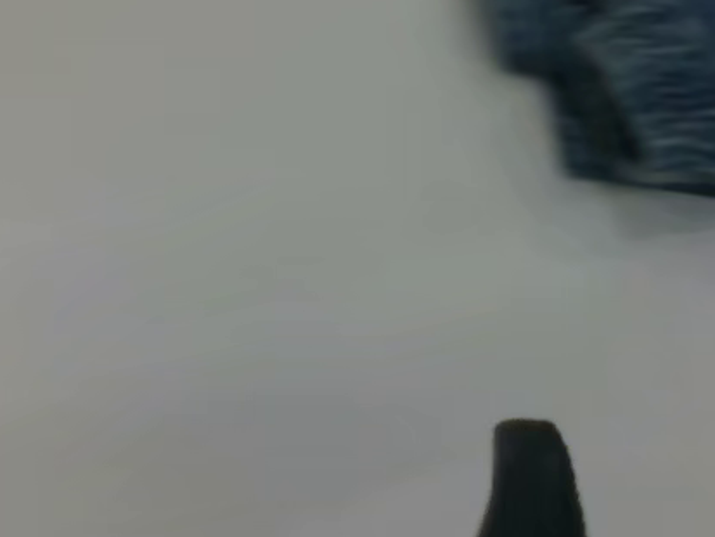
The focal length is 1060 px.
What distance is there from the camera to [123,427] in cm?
44.2

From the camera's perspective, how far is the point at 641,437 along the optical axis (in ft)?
1.431

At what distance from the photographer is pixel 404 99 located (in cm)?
52.5

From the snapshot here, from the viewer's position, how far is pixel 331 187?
49.9cm

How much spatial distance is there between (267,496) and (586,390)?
0.459 feet

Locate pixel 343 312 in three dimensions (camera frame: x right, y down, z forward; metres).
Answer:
(-0.006, 0.019, 0.466)

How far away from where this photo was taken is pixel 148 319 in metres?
0.466

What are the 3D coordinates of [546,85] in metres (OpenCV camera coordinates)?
(0.094, -0.091, 0.526)

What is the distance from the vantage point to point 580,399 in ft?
1.459

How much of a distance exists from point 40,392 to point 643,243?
10.70 inches

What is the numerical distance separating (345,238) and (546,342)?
0.103m

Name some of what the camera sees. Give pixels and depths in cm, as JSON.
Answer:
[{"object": "waistband", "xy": [663, 122], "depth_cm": 45.9}]

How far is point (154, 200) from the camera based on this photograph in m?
0.498

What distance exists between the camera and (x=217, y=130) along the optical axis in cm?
51.7

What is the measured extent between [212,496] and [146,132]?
186 mm
